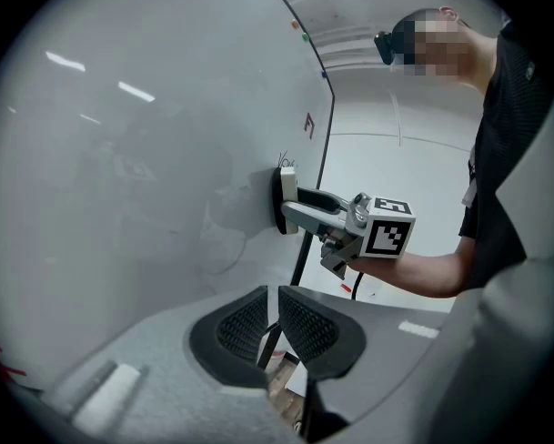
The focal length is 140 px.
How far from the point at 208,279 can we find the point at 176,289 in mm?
46

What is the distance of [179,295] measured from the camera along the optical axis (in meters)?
0.140

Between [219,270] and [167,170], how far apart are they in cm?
14.6

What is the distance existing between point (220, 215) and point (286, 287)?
12.4 cm

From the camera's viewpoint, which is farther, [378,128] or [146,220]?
[378,128]

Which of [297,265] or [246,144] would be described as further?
[297,265]

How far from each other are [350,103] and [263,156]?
5.690 feet

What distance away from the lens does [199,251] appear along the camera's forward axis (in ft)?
0.512

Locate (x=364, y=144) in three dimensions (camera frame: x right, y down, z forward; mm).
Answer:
(788, -697, 1020)

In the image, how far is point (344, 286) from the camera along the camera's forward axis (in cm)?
77.5

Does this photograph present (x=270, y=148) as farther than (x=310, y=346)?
Yes

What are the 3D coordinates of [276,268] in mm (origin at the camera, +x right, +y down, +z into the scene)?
(-2, 110, 313)

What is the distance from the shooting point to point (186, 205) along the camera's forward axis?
0.439 ft

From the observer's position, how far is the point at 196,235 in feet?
0.491

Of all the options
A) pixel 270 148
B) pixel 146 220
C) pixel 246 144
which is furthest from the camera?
pixel 270 148

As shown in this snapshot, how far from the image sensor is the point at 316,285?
98.6 centimetres

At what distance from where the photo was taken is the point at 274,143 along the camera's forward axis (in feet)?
0.728

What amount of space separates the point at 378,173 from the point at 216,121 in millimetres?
1228

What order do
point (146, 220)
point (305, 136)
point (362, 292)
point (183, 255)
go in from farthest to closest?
point (362, 292)
point (305, 136)
point (183, 255)
point (146, 220)

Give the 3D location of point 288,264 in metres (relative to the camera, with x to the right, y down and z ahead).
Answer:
(0.032, 0.115, 0.363)

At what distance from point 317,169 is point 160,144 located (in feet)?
1.286

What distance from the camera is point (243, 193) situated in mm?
193

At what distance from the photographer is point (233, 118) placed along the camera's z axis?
0.494ft
